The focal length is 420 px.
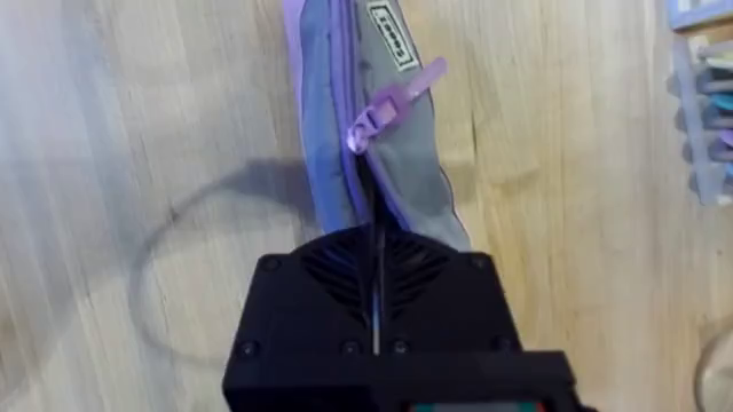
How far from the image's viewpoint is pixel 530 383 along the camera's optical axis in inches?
4.00

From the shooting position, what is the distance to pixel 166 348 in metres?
0.29

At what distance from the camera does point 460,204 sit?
30.2 centimetres

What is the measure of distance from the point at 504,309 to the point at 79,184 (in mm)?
266

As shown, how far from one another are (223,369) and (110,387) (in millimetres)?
75

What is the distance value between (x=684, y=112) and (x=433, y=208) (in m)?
0.24

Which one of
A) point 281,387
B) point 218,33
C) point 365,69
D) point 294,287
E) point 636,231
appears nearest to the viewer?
point 281,387

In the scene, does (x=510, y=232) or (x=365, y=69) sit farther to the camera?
(x=510, y=232)

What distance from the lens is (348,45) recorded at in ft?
0.64

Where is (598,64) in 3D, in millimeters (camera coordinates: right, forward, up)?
(165, 304, 99)

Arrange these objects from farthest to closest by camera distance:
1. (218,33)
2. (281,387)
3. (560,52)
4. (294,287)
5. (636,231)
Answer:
(636,231) > (560,52) > (218,33) > (294,287) > (281,387)

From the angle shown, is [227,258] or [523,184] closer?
[227,258]

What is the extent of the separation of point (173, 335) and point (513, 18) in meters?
0.32

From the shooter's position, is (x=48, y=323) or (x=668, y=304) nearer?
(x=48, y=323)

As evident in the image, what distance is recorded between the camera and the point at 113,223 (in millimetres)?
271

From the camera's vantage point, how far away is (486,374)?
0.10m

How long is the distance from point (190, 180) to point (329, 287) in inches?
6.60

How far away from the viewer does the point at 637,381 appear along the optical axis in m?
0.34

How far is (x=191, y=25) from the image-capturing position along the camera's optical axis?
26.4 cm

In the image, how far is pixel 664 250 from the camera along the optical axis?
0.33 metres

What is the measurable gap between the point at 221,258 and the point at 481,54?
22.7cm

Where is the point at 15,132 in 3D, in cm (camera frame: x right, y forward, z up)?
(-21.9, 25.7, 4.2)

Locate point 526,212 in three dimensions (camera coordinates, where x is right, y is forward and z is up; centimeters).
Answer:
(11.4, 31.0, -0.9)
